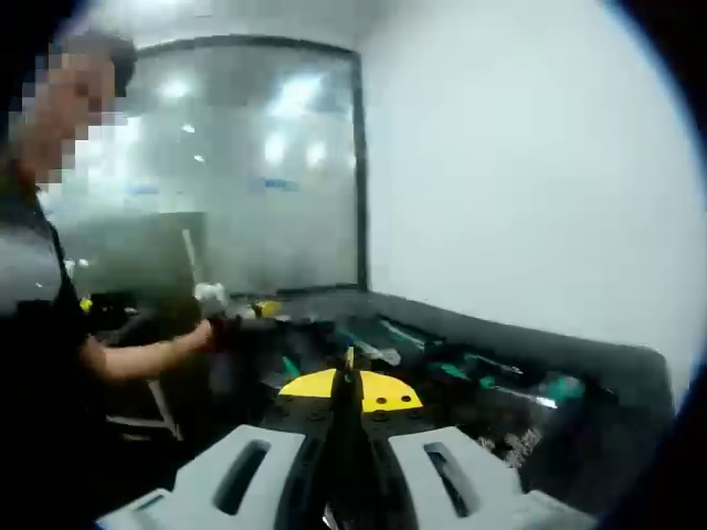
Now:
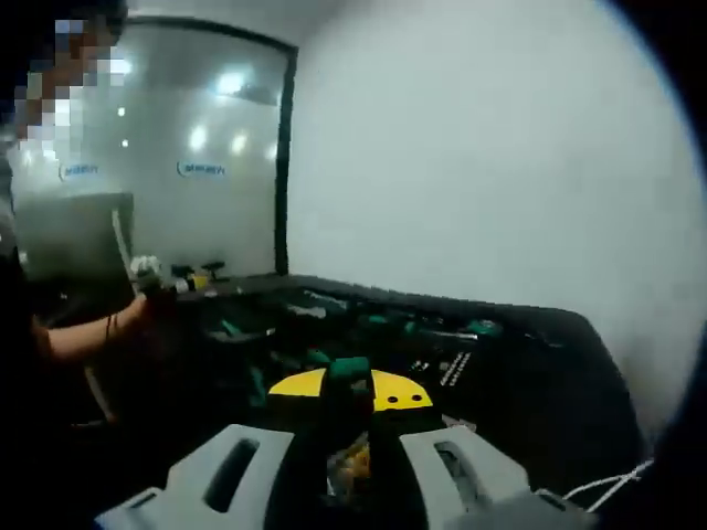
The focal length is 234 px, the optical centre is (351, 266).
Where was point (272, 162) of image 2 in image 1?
[351, 174]
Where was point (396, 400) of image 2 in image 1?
on the gripper
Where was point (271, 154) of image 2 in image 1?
[350, 165]
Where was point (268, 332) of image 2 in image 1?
hidden
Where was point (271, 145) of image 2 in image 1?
[349, 155]
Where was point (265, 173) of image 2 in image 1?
[345, 187]
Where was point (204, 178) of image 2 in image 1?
[281, 194]
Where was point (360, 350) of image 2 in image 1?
hidden
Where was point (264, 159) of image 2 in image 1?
[342, 172]
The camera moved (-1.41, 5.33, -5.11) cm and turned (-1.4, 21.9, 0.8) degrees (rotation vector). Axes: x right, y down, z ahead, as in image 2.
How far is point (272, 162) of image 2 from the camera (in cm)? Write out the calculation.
Match in image 1: (351, 174)
Lens distortion: too large to triangulate
Depth by eye: about 109.8 cm
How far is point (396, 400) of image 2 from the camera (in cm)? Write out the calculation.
Match in image 1: it moves with the camera, so can't triangulate
Depth by eye: about 8.2 cm
